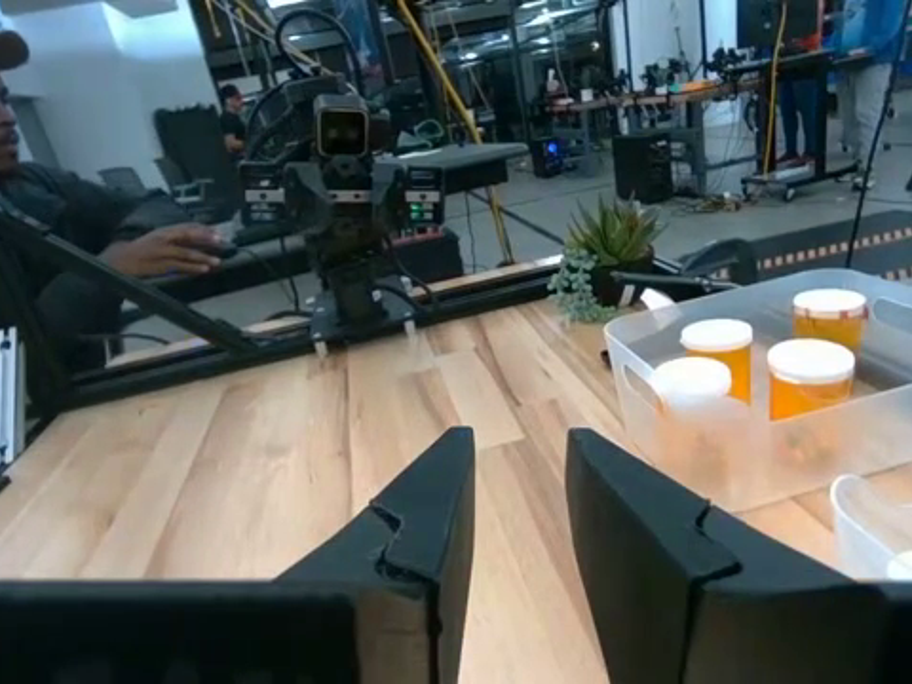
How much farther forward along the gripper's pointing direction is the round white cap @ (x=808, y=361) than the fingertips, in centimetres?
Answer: 23.4 cm.
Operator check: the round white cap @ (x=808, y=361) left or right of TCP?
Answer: Right.
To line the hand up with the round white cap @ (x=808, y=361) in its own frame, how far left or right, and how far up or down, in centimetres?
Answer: Right: 18.5 cm, down: 7.7 cm.
